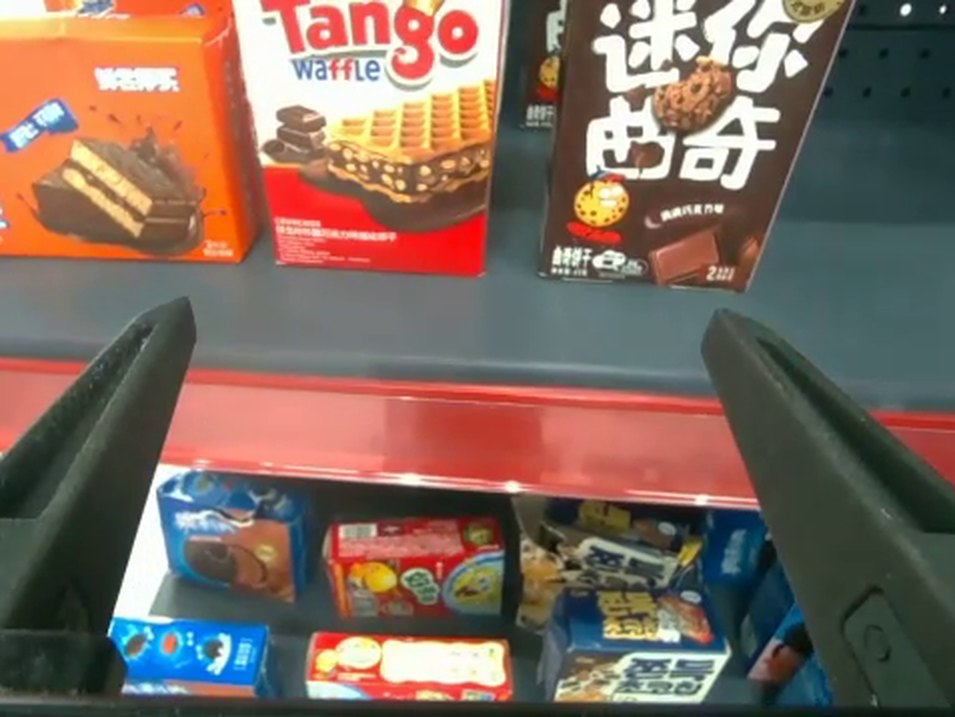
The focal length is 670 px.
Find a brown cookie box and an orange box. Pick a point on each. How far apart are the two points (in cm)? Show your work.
Brown cookie box: pixel (687, 135), depth ≈ 25.3 cm
Orange box: pixel (57, 127), depth ≈ 27.8 cm
Gap in the image plane ≈ 25.2 cm
Depth gap = 27.8 - 25.3 = 2.5 cm
Distance = √(gap in the image plane² + depth gap²) = √(25.2² + 2.5²) = 25.3 cm
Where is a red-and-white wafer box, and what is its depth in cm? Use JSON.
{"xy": [379, 127], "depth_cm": 26.1}
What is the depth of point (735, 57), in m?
0.234
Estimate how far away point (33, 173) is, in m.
0.292
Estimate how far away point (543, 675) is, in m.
0.496
